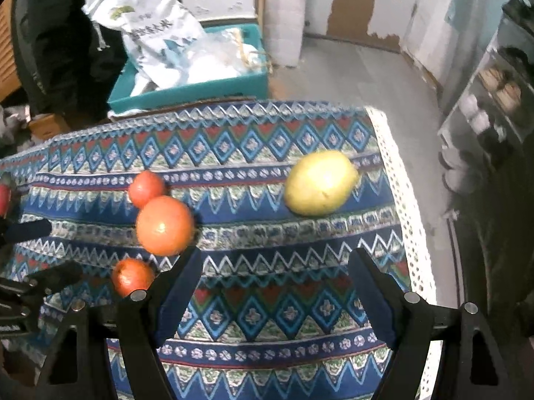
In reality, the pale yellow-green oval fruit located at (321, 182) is 79mm wide.
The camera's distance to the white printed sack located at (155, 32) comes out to 376mm.
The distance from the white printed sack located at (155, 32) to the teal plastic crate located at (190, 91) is 203mm.
